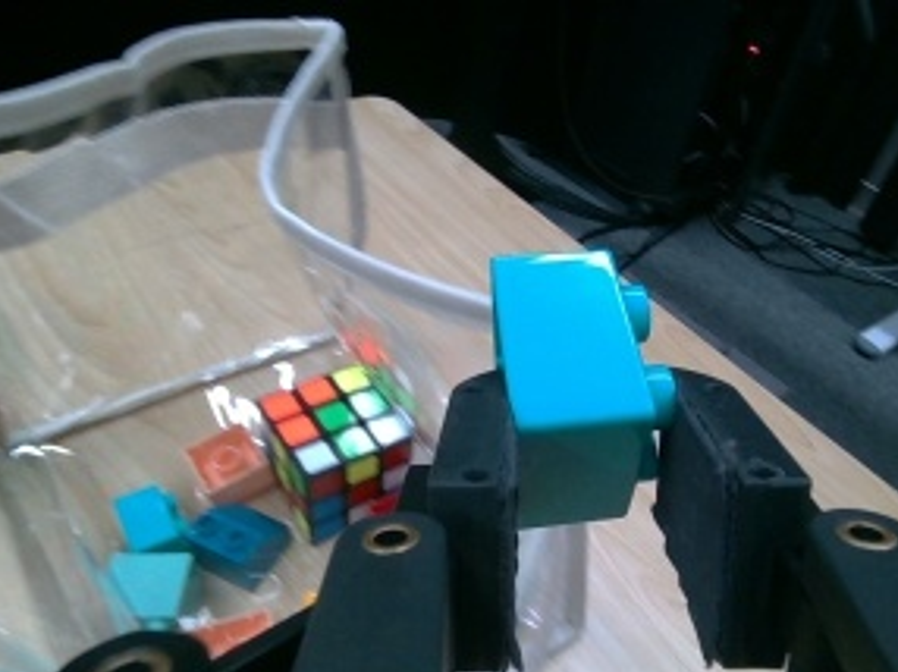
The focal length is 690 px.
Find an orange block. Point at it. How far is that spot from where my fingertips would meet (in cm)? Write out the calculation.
Where the fingertips would meet: pixel (586, 429), depth: about 11.2 cm
Orange block: pixel (227, 456), depth: about 34.0 cm
Ahead = object depth - fingertip depth = 34.0 - 11.2 = 22.8 cm
Right of the fingertips: about -16.1 cm
Down from the fingertips: about 3.1 cm
Distance = sqrt(ahead^2 + right^2 + down^2) = sqrt(22.8^2 + (-16.1)^2 + 3.1^2) = 28.1 cm
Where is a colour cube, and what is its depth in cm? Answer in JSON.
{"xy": [340, 431], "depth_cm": 32.2}
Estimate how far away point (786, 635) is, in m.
0.074
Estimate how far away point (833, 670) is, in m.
0.065
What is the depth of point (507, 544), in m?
0.071
